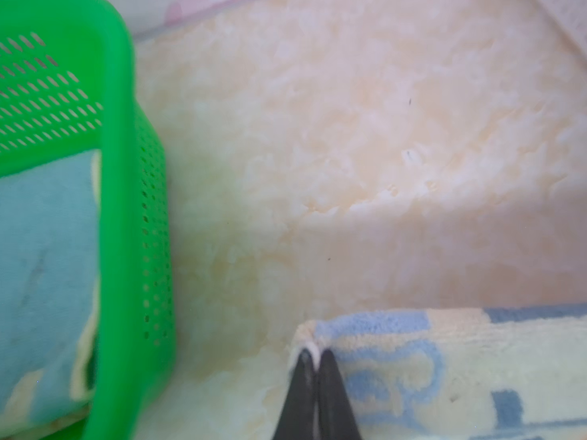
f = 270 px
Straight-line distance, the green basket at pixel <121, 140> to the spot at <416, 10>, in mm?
276 mm
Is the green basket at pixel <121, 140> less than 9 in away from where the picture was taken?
Yes
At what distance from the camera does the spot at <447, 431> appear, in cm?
9.3 cm
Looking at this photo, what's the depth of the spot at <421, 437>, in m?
0.094 m
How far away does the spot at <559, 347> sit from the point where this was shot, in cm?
9.3 cm
